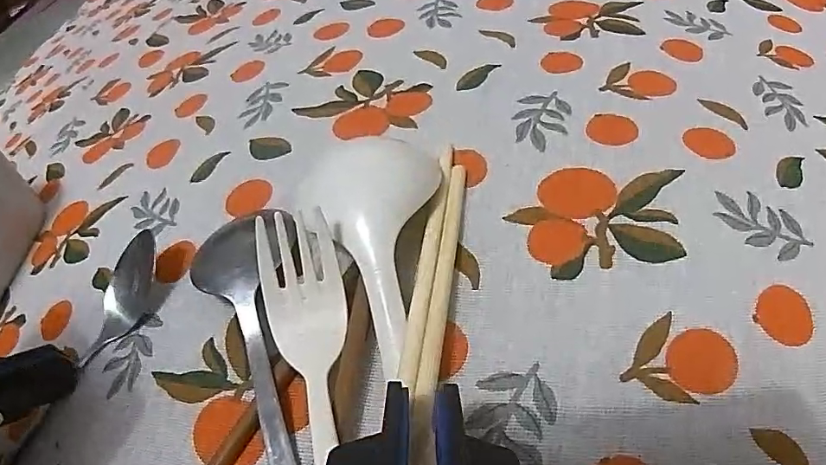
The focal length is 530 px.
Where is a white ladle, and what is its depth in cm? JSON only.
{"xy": [367, 188], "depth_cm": 16.9}
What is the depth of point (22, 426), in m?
0.167
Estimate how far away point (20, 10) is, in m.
1.270
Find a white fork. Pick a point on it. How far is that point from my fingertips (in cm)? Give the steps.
Where the fingertips would meet: pixel (423, 417), depth ≈ 12.9 cm
White fork: pixel (304, 308), depth ≈ 15.6 cm
Forward = object depth - fingertip depth = 15.6 - 12.9 = 2.7 cm
Right of the fingertips ≈ -3.5 cm
Down from the fingertips ≈ -2.5 cm
Distance = sqrt(forward^2 + right^2 + down^2) = sqrt(2.7^2 + (-3.5)^2 + (-2.5)^2) = 5.1 cm
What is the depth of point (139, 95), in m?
0.304
